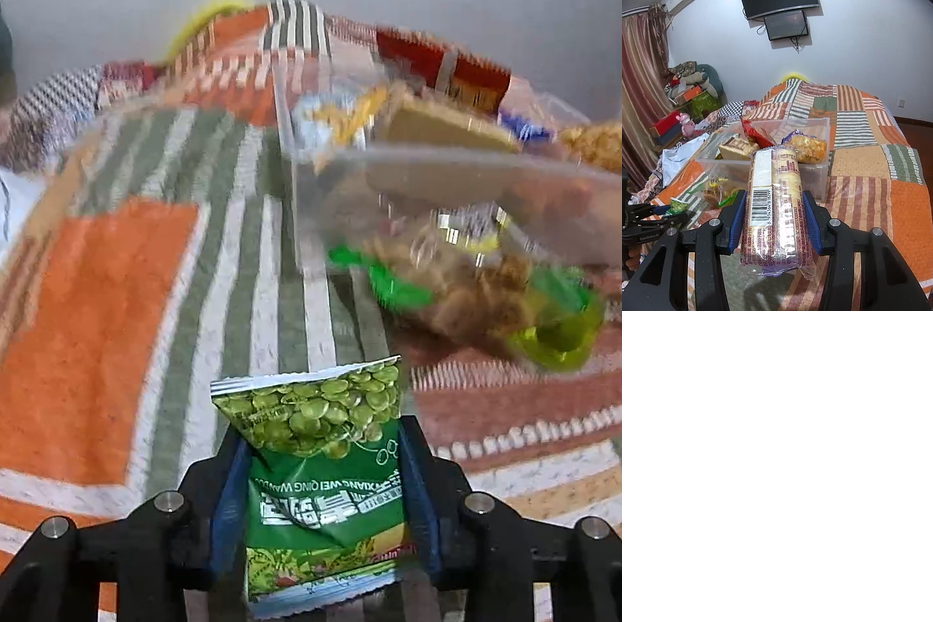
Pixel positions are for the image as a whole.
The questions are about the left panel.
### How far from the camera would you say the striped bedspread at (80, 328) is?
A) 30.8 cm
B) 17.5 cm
B

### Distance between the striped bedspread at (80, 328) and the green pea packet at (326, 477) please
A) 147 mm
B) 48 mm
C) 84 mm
A

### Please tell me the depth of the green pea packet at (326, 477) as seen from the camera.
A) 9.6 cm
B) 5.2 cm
A

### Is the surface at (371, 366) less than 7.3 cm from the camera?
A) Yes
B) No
B

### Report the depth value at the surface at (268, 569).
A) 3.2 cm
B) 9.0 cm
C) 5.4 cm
B

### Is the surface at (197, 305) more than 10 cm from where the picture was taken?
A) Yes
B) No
A

